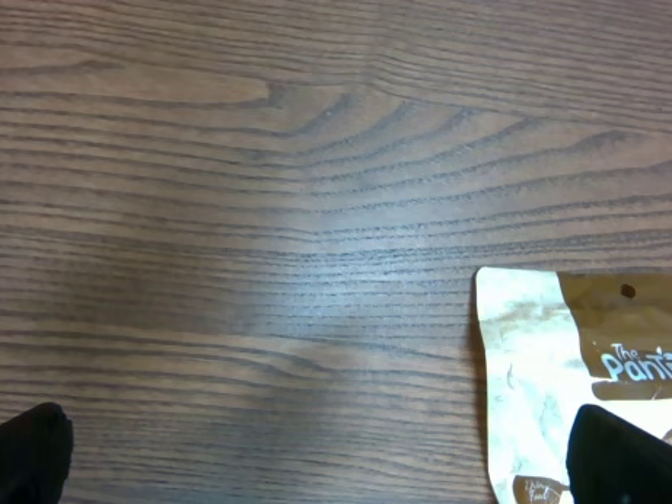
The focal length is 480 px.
### What's the straight-line gap from fingertip to the bag located at (650, 347)?
209 millimetres.

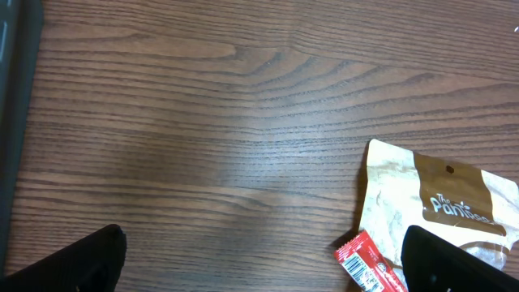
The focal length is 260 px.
### What's the straight-line gap from fingertip to the red wrapper located at (359, 256)?
152 millimetres.

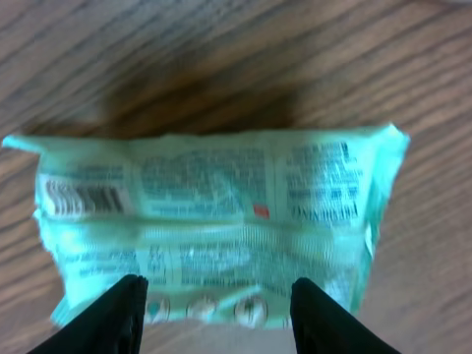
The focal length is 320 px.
### What's the straight-line gap from fingertip to the green packet located at (219, 214)?
28 millimetres.

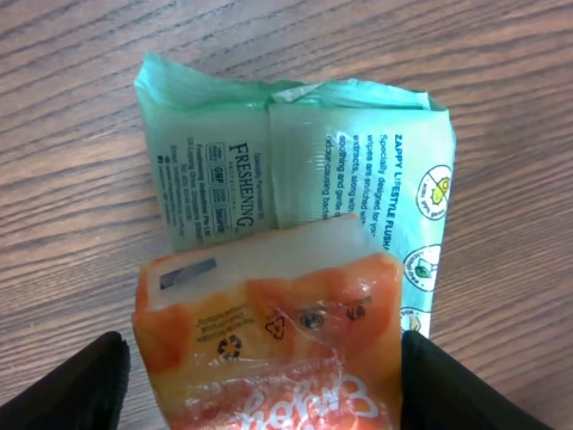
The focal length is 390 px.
### What's the straight-line gap from fingertip to the small packet located at (266, 321)?
26 millimetres.

